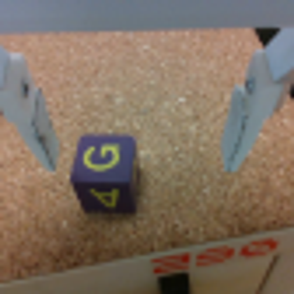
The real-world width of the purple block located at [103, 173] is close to 1.4 inches.
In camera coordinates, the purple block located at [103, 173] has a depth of 8.1 inches.
